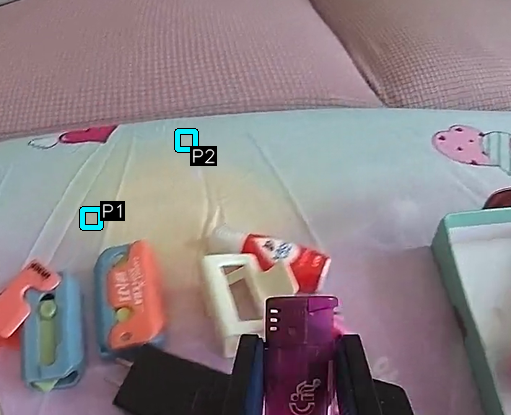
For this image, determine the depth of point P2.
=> roughly 35.9 centimeters
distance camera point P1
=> roughly 29.8 centimeters
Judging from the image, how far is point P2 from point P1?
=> roughly 10.4 centimeters
